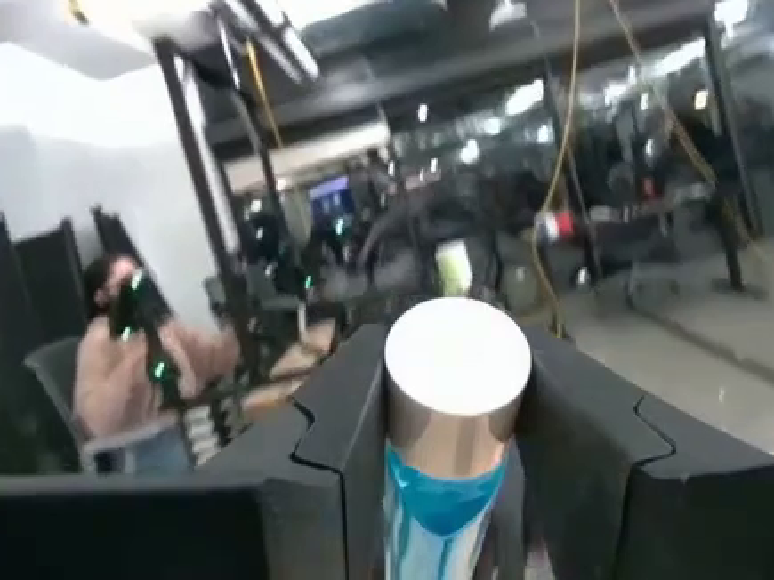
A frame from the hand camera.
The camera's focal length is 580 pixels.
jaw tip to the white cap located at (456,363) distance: 1.0cm
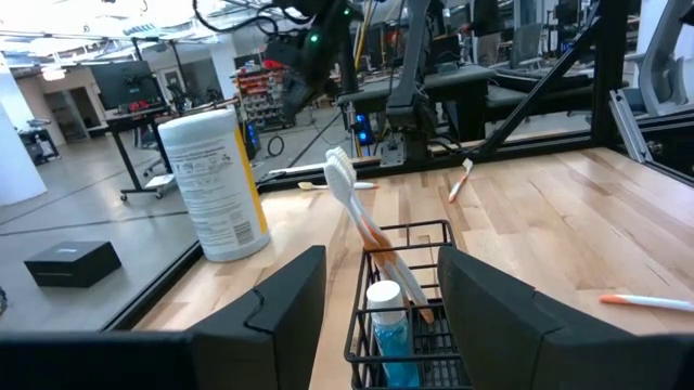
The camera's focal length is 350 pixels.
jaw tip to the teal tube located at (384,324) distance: 14.1cm
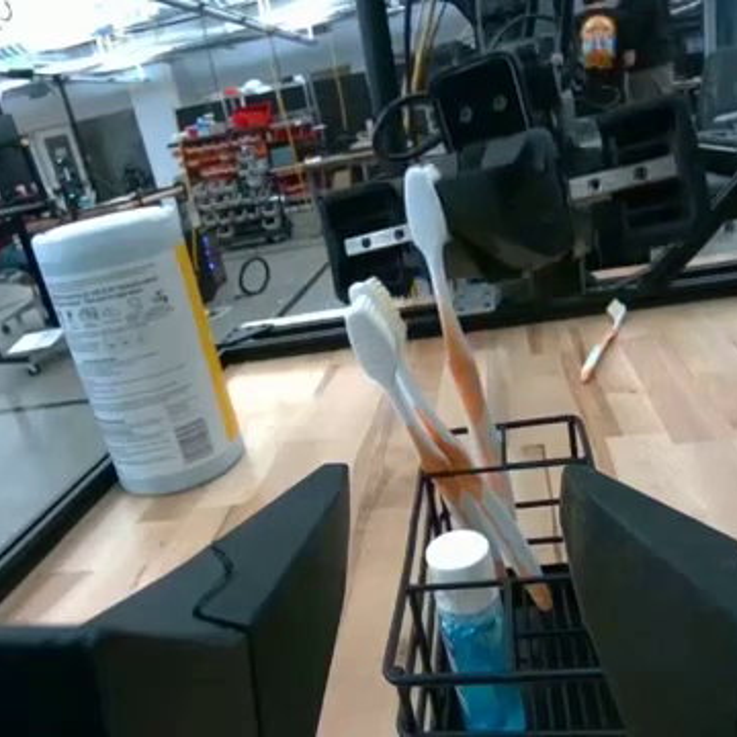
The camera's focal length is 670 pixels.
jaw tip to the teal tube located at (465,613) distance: 14.1cm
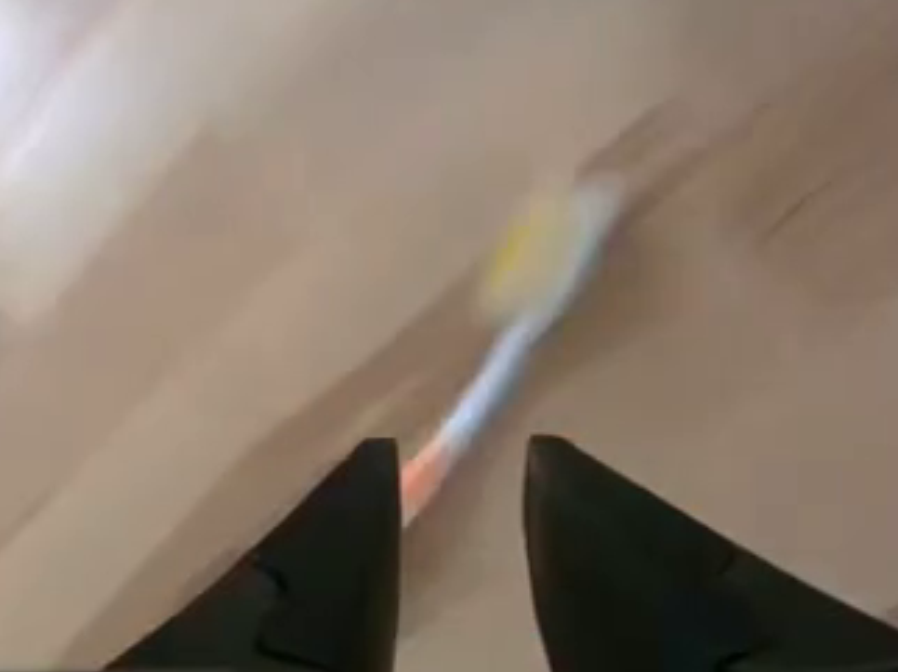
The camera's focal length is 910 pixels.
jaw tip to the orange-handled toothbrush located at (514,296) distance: 8.0cm
